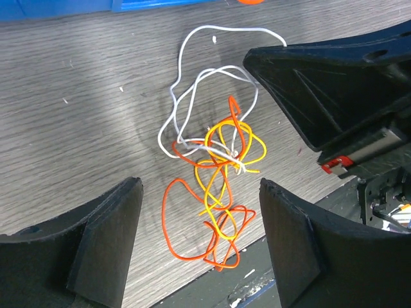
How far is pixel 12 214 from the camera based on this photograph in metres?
0.150

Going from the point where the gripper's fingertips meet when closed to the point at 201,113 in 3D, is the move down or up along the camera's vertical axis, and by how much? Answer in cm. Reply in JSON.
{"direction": "up", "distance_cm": 5.1}

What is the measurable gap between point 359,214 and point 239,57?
26.8 cm

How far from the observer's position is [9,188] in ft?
0.482

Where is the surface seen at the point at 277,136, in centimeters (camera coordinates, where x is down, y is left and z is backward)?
(-1.8, -6.7, -23.9)

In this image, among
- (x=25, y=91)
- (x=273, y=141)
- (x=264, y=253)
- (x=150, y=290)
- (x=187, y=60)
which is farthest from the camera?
(x=264, y=253)

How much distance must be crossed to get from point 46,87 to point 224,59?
0.411 feet

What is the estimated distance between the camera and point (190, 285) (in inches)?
8.78

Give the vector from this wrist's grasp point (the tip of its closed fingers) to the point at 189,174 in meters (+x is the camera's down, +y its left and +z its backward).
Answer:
(-0.003, 0.010, -0.053)

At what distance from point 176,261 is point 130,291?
0.042 meters

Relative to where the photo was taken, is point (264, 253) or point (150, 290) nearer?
point (150, 290)

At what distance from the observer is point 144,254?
19.6 centimetres

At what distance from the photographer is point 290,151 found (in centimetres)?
25.1

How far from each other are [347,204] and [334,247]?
11.46 inches

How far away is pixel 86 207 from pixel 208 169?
0.399 feet

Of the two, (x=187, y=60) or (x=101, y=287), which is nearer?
(x=101, y=287)

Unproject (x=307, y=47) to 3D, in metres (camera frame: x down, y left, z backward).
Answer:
(-0.065, -0.061, -0.150)

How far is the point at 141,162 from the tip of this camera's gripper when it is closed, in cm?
5.5

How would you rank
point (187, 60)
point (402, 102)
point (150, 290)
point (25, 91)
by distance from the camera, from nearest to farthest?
point (402, 102) < point (25, 91) < point (187, 60) < point (150, 290)

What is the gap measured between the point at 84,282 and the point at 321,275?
0.072m

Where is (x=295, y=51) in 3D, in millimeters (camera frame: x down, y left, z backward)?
(-62, -53, -149)

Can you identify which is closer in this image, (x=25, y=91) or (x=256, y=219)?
(x=25, y=91)

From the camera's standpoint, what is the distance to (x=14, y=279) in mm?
54

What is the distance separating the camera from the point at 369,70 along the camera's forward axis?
4.80 inches

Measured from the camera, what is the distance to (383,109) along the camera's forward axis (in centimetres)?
12.3

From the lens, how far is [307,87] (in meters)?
0.151

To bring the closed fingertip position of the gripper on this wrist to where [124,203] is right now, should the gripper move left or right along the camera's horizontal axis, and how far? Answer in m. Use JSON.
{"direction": "left", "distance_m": 0.034}
